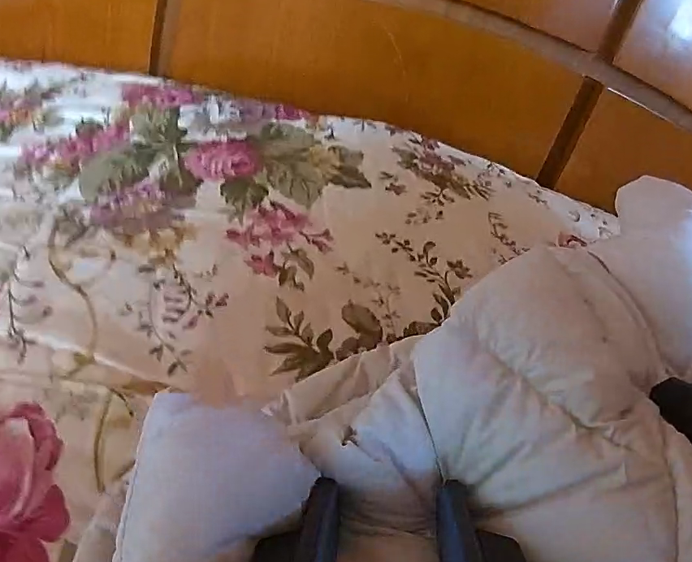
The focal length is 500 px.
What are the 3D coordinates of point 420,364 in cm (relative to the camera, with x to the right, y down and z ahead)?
(1.8, 2.0, 12.2)

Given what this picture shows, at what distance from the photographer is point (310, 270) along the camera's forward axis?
257 mm

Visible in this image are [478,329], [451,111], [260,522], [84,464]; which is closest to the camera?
[260,522]

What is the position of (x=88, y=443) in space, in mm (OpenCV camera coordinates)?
(-93, 53, 155)

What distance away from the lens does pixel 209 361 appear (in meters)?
0.198

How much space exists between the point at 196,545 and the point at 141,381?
11.3 cm

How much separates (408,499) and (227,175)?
0.833 ft

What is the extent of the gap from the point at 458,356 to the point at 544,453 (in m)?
0.032

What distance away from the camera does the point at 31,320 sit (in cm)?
19.2

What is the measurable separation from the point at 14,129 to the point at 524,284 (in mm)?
373

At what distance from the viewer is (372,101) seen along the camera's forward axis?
43.9 cm

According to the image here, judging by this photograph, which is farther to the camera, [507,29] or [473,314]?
[507,29]

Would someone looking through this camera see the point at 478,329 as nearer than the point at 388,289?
Yes

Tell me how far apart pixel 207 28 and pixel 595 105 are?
36.0cm

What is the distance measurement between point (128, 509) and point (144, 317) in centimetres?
12.9

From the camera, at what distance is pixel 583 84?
408 mm

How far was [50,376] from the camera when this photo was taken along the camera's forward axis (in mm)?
173

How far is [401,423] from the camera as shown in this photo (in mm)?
113

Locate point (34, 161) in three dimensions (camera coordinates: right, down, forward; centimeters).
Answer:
(-21.2, -9.2, 29.1)

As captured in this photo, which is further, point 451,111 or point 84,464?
point 451,111

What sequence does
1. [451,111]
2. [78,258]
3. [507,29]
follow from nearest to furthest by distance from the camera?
[78,258] < [507,29] < [451,111]

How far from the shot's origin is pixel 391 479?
107 millimetres

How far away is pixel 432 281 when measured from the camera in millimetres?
274
